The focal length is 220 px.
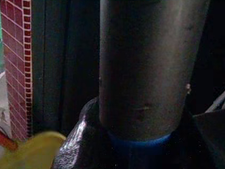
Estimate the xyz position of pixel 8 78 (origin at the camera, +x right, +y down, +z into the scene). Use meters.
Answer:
(-0.387, -0.022, 0.797)

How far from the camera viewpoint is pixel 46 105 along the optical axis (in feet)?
2.610

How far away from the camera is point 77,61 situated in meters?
0.715

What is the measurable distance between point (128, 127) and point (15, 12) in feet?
2.108

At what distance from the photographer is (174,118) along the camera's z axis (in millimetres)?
61

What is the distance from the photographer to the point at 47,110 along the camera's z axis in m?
0.813

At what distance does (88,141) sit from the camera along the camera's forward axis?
0.061 metres

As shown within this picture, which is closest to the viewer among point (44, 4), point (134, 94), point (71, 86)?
point (134, 94)

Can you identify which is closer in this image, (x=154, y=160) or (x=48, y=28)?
(x=154, y=160)

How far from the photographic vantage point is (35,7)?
1.881 ft

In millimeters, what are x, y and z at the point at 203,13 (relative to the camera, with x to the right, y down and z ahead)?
(25, -20, 60)

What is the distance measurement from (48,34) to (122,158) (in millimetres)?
625

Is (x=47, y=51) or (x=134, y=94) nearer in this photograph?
(x=134, y=94)

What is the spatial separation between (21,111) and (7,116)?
0.327 m

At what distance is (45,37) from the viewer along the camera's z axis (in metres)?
0.636

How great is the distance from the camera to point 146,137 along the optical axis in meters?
0.060

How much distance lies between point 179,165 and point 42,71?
68.8 cm

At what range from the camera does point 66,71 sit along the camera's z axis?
2.386ft

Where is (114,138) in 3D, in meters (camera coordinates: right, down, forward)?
(0.000, 0.016, 0.063)

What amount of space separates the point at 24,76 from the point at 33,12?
21.1 centimetres

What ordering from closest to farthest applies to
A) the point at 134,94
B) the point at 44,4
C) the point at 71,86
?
the point at 134,94
the point at 44,4
the point at 71,86

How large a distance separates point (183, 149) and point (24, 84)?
71.6cm

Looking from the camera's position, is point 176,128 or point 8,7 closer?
point 176,128
